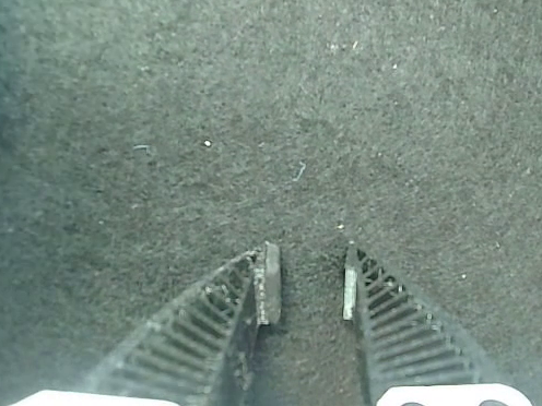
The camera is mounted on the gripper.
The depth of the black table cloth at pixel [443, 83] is 12 cm.
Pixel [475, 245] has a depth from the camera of 13 cm.
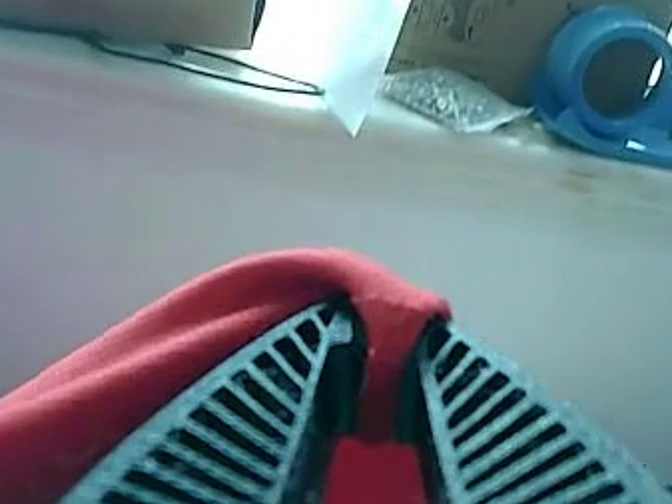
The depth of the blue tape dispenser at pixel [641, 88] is 57 cm.
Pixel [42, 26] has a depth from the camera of 53 cm.
